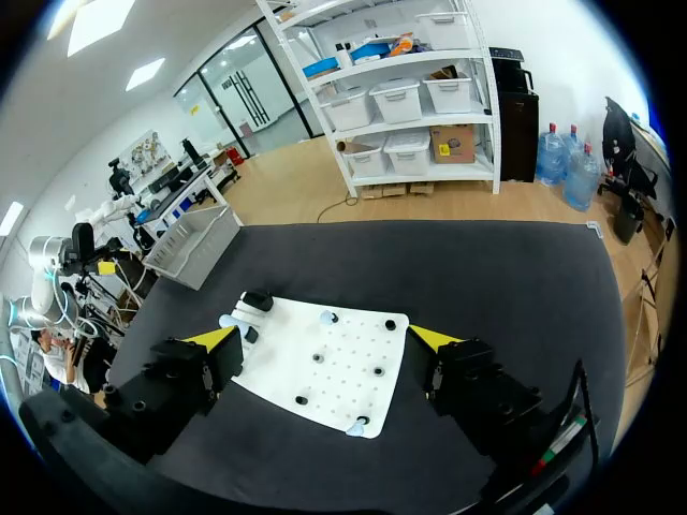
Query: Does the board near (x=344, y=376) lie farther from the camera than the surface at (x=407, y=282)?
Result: nope
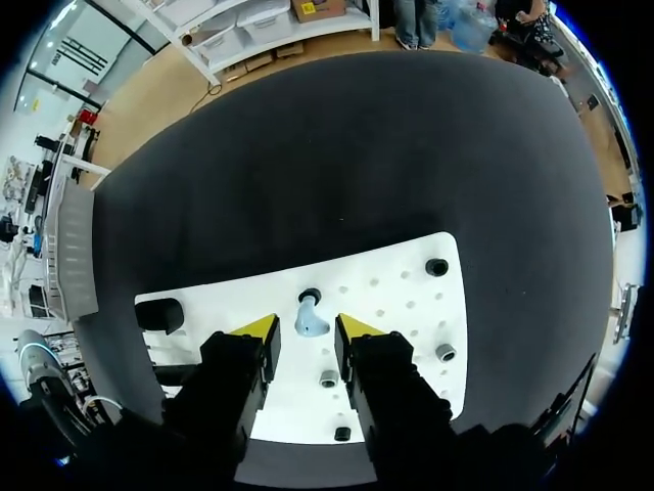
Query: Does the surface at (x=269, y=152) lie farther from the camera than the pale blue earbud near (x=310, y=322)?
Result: yep
